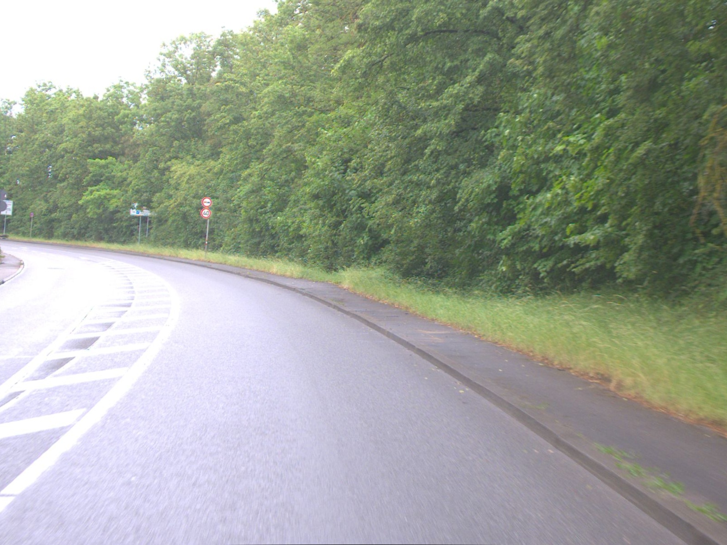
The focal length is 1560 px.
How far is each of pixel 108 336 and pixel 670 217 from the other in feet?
30.8

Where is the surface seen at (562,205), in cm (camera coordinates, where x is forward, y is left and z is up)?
(3124, -399, 134)

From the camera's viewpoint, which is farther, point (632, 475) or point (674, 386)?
point (674, 386)

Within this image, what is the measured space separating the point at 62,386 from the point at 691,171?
13761 mm

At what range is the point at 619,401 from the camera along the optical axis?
48.5ft

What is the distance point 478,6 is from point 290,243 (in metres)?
41.8

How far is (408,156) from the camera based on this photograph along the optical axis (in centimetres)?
4082

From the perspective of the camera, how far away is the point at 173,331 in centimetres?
2622

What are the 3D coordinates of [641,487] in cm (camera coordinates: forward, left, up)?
(950, -169, -130)

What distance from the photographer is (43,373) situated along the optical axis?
1791 centimetres

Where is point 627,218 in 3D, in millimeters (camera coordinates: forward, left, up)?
(26628, -4511, 918)

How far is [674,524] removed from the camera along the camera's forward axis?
8.54 meters

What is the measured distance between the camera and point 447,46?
3751 cm

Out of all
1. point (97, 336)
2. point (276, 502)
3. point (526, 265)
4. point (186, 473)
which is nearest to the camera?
point (276, 502)

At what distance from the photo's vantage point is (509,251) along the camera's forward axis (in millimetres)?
36333

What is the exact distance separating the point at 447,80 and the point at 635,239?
9.66m

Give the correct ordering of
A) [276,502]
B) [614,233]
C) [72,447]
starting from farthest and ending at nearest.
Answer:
[614,233] → [72,447] → [276,502]

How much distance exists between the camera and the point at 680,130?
26.7 m

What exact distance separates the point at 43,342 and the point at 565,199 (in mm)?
12129

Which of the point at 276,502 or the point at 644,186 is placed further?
the point at 644,186

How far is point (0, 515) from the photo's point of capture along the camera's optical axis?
873 centimetres

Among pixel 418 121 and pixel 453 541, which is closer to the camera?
pixel 453 541

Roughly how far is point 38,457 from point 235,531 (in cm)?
318
